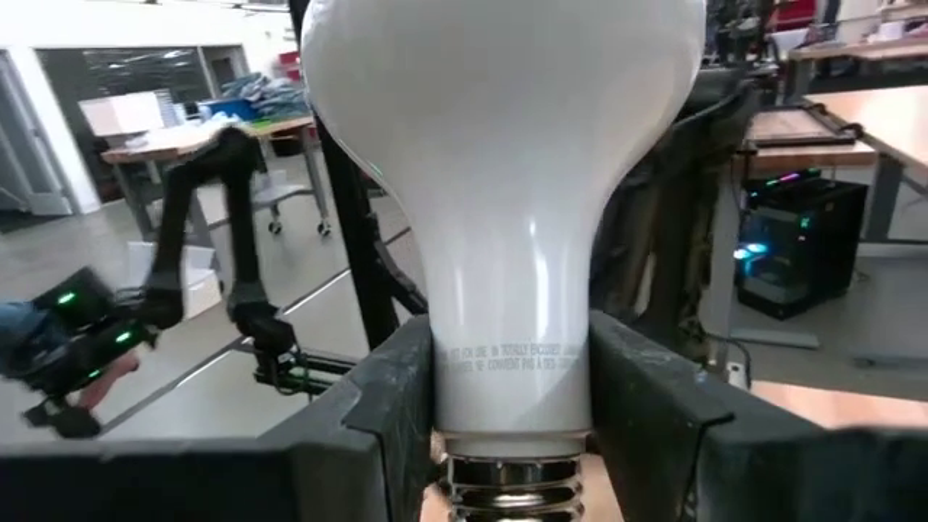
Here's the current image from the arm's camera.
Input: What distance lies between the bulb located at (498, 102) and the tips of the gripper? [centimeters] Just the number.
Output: 5.4
